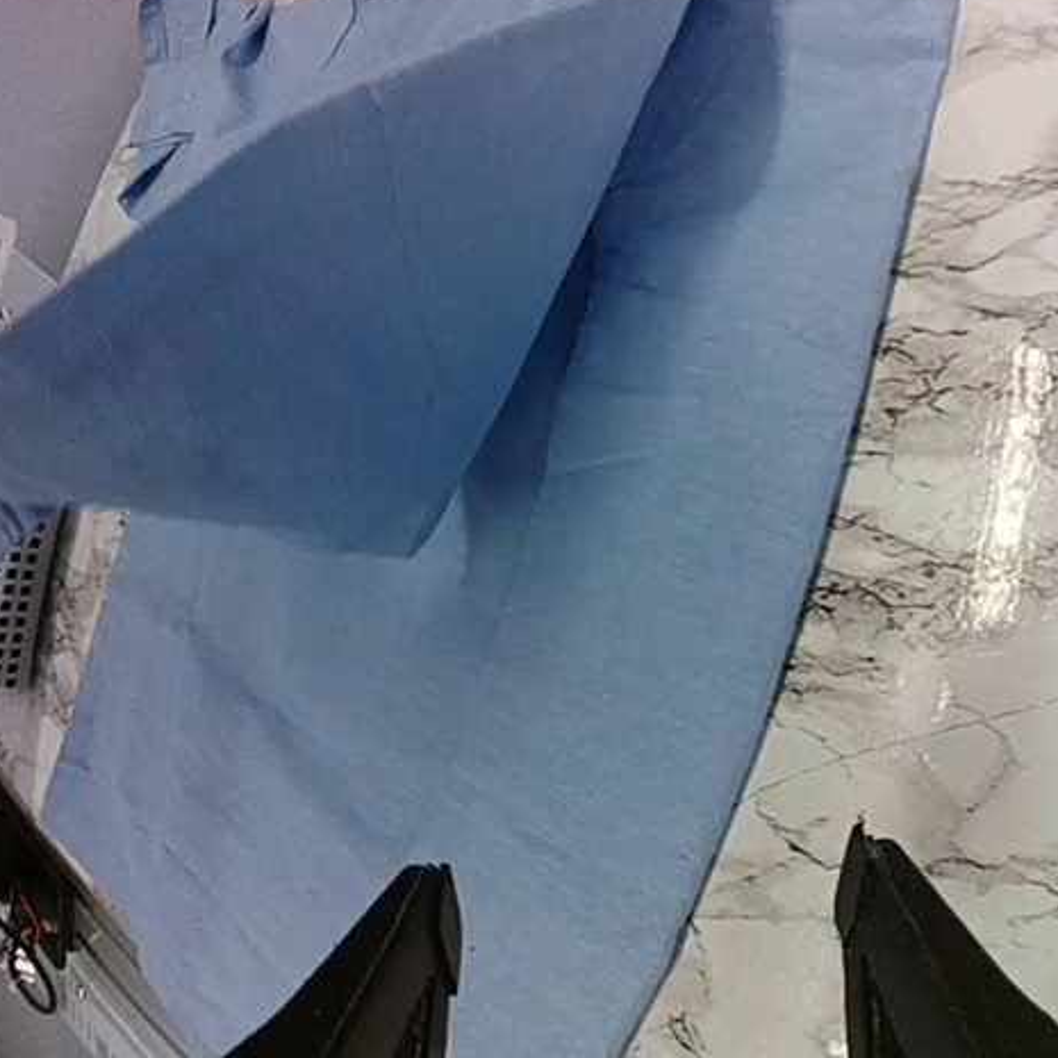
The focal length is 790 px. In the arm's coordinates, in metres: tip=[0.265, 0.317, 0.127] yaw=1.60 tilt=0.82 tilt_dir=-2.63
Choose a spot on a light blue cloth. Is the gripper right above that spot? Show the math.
Light blue cloth: pixel (519, 704)
Spot straight below the gripper: (819, 794)
Offset right in the picture ~ -0.090 m
Offset up in the picture ~ 0.027 m
Picture right, in the arm's axes = (cos(yaw), sin(yaw)) = (cos(1.60), sin(1.60)) = (-0.029, 1.000)
Picture up, in the arm's axes = (-sin(yaw), cos(yaw)) = (-1.000, -0.029)
Move = offset right * picture right + offset up * picture up = -0.090 * (-0.029, 1.000) + 0.027 * (-1.000, -0.029) = (-0.024, -0.091) m
Goal = tip + move = (0.265, 0.317) + (-0.024, -0.091) = (0.241, 0.226) m
Distance to move = sqrt((-0.024)**2 + (-0.091)**2) = 0.094 m
Lined up (within 0.02 m)? 0.094 >= 0.02, so no
